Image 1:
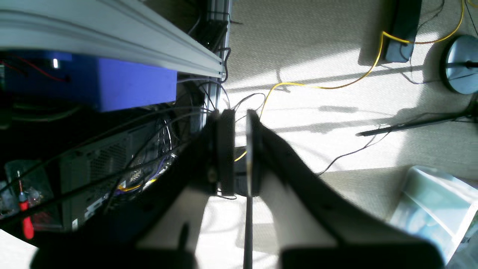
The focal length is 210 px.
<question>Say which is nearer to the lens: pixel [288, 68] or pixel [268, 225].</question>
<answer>Pixel [288, 68]</answer>
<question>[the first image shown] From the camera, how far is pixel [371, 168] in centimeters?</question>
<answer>77.7 centimetres</answer>
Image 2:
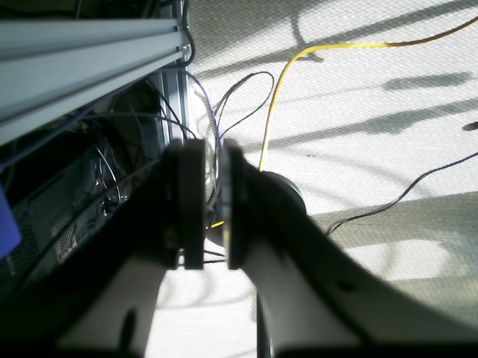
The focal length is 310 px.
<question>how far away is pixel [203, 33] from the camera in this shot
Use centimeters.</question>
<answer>54.0 centimetres</answer>
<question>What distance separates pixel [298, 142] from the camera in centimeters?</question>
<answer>62.6 centimetres</answer>
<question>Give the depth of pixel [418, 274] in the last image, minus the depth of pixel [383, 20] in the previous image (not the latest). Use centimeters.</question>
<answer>10.3 centimetres</answer>
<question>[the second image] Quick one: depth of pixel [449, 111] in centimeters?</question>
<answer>59.4 centimetres</answer>
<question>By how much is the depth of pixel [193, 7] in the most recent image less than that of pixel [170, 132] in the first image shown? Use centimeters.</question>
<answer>23.4 centimetres</answer>
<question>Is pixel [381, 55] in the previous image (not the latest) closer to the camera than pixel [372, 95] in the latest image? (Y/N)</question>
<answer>N</answer>
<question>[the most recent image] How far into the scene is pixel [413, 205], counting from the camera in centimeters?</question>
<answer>68.0 centimetres</answer>
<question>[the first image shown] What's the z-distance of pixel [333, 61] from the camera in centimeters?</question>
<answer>69.4 centimetres</answer>
